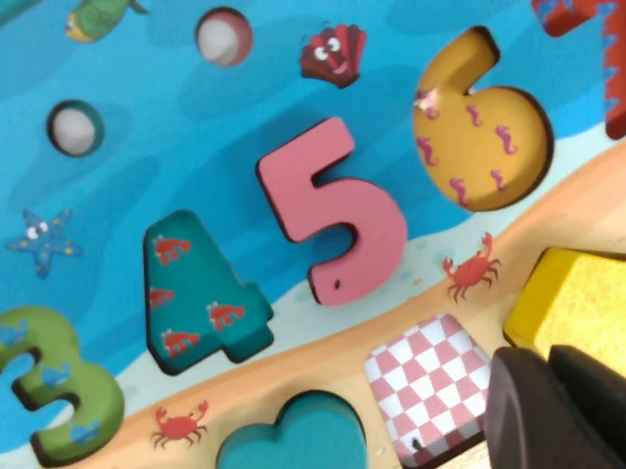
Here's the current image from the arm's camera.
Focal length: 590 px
Is the board seen at (x=177, y=147) out past 30 cm from the camera? (yes/no) -> no
How far does the spot at (x=60, y=121) lie from the point of view of this shot? A rough figure will do. Tell me briefly. -> Close to 13 cm.
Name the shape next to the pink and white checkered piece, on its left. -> A teal heart
Would you say the spot seen at (x=577, y=298) lies more than 20 cm from where the camera is? (yes/no) -> no
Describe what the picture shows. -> A sea-themed puzzle board holds colorful number pieces and shapes, with a yellow block and dark gripper fingers at the lower right.
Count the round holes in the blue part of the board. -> Two
